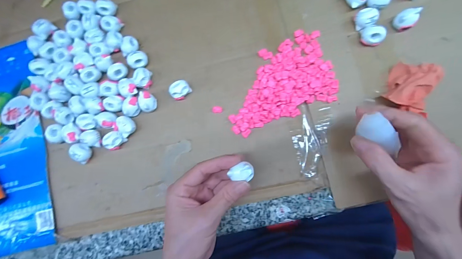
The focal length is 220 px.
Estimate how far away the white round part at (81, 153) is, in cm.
29.3
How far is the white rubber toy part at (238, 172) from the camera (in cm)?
23.2
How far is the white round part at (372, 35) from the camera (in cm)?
27.5
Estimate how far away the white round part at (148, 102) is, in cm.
29.5
